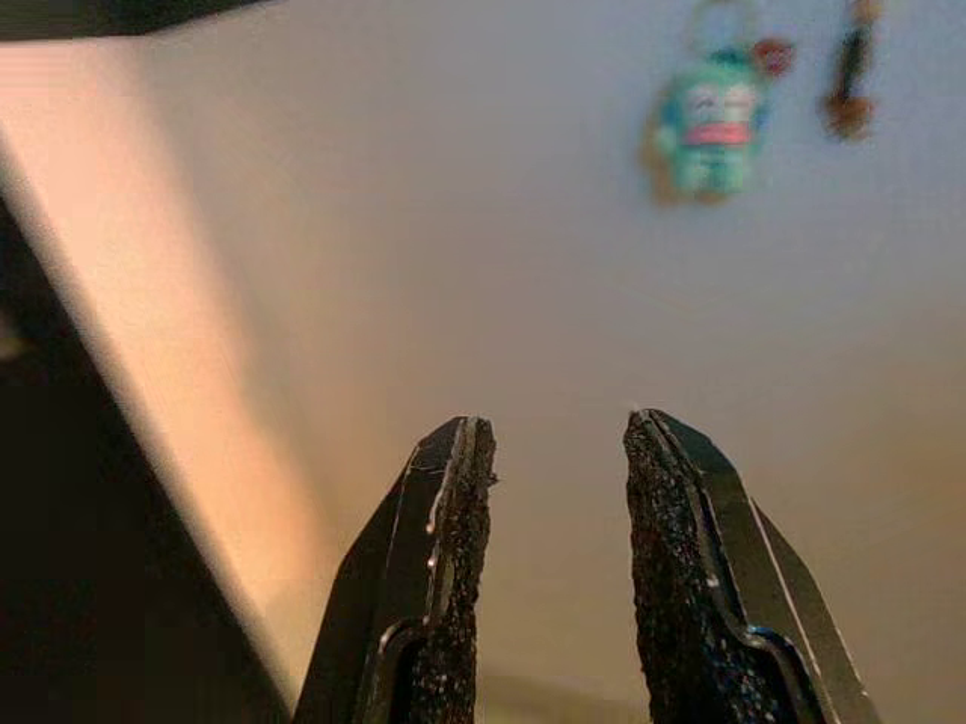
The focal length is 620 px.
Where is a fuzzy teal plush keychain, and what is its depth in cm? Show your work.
Position in the image: (710, 131)
Endpoints: (672, 82), (766, 114)
Apparent span = √((766 - 672)² + (114 - 82)²) = 99 px
Actual span ≈ 6.7 cm
Distance = focal length × actual span / apparent span = 620 × 6.7 / 99 = 42.0 cm
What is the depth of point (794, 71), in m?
0.40
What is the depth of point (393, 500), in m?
0.09
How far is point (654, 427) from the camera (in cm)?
10.5
